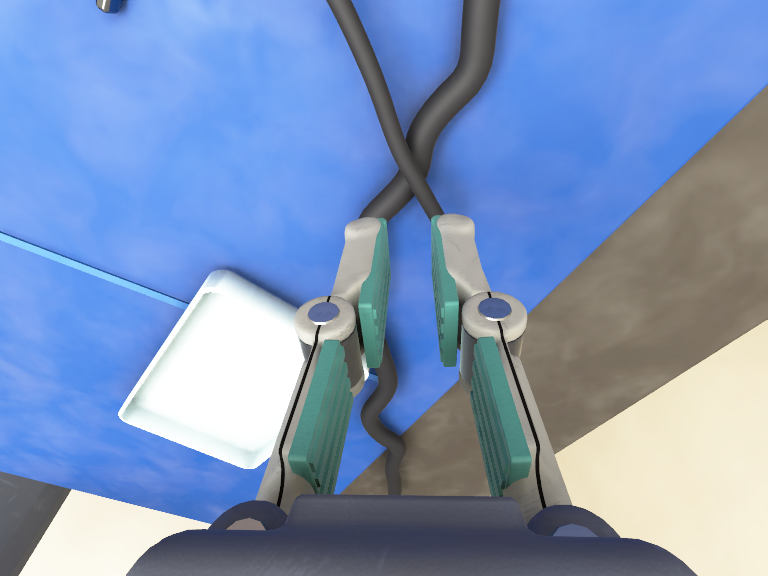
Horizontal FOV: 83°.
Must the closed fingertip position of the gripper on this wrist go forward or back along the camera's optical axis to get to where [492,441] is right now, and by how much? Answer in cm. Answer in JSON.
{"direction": "back", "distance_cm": 5.2}

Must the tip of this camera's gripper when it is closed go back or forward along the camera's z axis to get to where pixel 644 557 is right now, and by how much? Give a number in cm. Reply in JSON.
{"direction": "back", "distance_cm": 8.7}

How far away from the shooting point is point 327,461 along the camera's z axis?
0.089 m

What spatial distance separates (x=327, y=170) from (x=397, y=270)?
73mm

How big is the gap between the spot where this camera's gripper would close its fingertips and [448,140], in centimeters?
9.9

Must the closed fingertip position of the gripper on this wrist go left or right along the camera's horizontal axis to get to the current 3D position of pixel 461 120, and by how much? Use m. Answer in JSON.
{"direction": "right", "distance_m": 0.028}

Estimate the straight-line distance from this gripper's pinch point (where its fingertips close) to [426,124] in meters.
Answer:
0.086

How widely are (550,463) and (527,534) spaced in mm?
27

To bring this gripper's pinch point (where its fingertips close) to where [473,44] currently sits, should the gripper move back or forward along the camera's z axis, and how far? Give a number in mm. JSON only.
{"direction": "forward", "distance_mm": 33}

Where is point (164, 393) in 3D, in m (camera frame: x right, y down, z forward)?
(-0.176, 0.084, 0.345)

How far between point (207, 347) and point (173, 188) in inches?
4.83

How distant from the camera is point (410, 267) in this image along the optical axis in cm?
25.6

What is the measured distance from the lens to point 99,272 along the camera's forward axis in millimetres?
269

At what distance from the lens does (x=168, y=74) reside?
0.195 meters

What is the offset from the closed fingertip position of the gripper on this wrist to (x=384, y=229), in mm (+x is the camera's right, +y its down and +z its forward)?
(-8, -14, 2)

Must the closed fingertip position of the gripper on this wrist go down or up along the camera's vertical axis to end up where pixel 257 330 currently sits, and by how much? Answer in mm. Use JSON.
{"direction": "down", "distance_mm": 34}

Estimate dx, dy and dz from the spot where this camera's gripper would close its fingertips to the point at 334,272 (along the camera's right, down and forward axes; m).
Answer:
(-0.038, -0.005, 0.126)

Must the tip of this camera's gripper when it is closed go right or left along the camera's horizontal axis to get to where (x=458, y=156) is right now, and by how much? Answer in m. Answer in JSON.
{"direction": "right", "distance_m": 0.028}

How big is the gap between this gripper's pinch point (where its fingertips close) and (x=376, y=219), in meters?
0.020

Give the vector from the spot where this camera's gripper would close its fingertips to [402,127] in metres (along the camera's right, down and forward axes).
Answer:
(0.001, -0.071, 0.068)
